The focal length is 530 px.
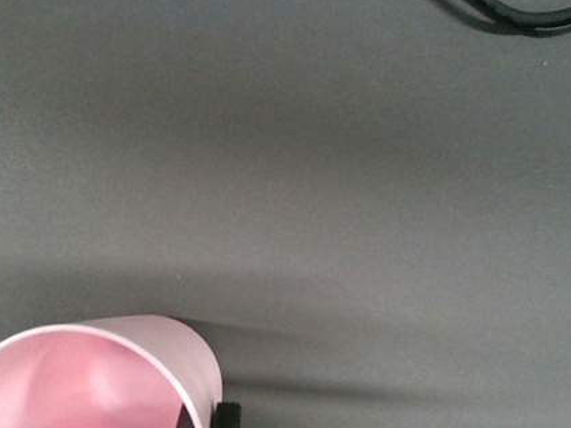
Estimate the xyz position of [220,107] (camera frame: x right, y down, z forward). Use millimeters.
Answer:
(-27, -43, 214)

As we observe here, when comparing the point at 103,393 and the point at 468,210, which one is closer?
the point at 103,393

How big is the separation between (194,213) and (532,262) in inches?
5.42

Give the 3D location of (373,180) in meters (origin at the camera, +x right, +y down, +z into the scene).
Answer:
(0.035, -0.013, 0.217)

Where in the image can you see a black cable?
[529,18]

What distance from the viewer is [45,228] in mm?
207

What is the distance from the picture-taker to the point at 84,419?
0.18 m

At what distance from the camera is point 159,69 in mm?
213

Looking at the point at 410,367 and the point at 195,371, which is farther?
the point at 410,367

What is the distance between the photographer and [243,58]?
0.707 feet

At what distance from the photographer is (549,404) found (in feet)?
0.72

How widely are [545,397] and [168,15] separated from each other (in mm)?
218

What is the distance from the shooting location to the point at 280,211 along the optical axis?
214 mm

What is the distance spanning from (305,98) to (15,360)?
0.14 metres

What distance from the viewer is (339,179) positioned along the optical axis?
0.22 metres

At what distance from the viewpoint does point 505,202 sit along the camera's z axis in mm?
220

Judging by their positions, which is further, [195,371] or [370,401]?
[370,401]

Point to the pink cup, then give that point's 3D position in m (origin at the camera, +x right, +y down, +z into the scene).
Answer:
(61, 404), at (-0.077, 0.066, 0.170)

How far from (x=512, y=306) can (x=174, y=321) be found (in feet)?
0.45
